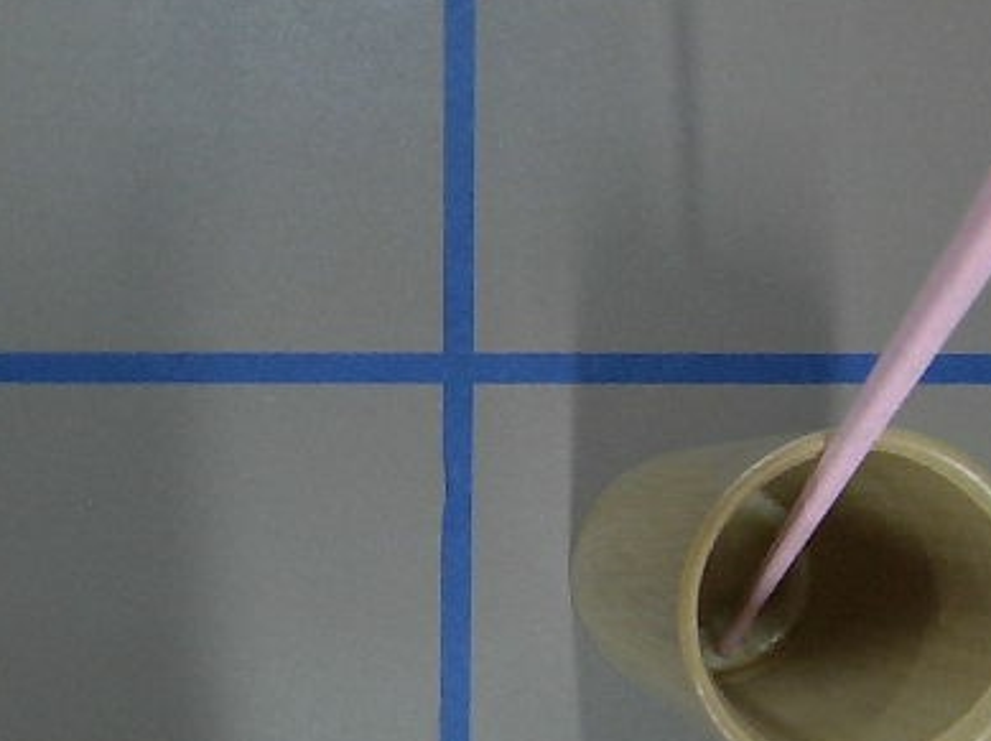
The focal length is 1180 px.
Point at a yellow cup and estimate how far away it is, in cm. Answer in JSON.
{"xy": [890, 701], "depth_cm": 29.2}
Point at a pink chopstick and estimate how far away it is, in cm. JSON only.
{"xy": [875, 411], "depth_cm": 23.2}
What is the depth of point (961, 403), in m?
0.387
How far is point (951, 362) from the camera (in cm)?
38.7
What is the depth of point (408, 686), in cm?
38.3
